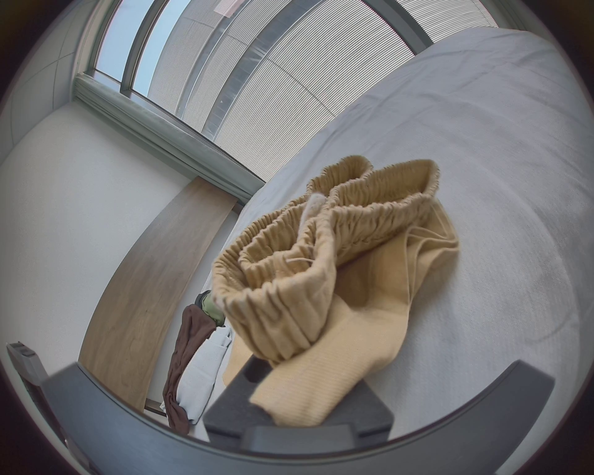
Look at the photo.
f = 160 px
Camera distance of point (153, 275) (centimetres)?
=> 66.5 cm
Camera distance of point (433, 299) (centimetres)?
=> 8.0 cm
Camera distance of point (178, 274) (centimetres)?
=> 76.3 cm
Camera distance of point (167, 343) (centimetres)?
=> 56.7 cm
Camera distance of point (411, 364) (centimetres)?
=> 6.9 cm
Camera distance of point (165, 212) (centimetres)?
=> 84.4 cm
